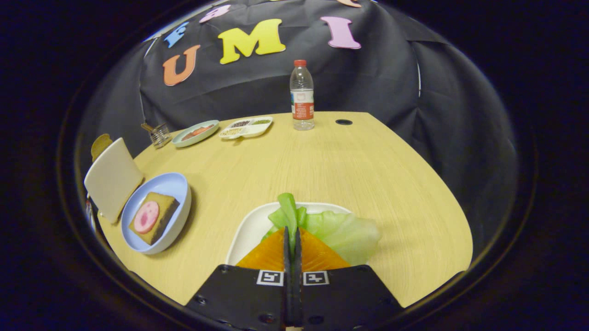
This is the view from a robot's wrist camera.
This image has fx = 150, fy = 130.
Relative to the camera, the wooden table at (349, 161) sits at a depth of 276 mm.
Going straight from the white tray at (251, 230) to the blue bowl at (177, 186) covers 206 mm.
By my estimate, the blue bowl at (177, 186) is 224 mm from the camera.
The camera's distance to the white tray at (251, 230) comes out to 160 mm.
